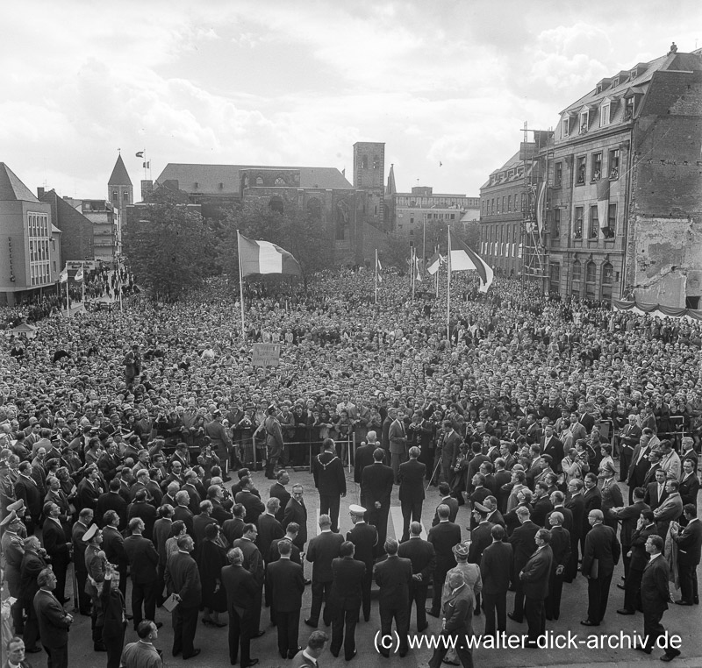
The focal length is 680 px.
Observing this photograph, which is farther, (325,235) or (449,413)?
(325,235)

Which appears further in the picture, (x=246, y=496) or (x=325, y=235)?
(x=325, y=235)

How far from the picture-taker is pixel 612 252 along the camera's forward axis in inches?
1610

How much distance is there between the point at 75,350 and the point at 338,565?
18362 mm

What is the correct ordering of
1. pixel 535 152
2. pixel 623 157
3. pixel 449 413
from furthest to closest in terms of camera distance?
pixel 535 152
pixel 623 157
pixel 449 413

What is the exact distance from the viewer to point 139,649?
19.4 ft

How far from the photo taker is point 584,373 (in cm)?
1983

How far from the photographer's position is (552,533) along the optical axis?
27.4ft

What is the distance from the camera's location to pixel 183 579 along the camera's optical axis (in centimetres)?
758

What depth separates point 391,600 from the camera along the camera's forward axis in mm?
7609

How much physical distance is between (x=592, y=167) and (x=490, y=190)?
89.6 feet

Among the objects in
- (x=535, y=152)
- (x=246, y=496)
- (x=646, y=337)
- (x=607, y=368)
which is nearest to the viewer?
(x=246, y=496)

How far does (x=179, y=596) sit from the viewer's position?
24.5 feet

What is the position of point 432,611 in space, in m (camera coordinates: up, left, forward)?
(-3.60, -1.05, 8.79)

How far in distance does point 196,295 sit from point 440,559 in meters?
39.3

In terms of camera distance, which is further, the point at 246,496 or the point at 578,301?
the point at 578,301

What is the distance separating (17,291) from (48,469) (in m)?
54.4

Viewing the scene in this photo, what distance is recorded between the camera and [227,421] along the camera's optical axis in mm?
14570

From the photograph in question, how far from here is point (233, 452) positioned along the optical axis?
14.8m

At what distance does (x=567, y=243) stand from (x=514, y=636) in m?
41.7

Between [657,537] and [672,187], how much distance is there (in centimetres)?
3630

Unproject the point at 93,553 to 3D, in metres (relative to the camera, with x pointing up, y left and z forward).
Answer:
(-2.38, 2.78, 7.33)

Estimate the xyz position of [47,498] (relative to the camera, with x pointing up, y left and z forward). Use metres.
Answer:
(-2.21, 4.08, 9.12)
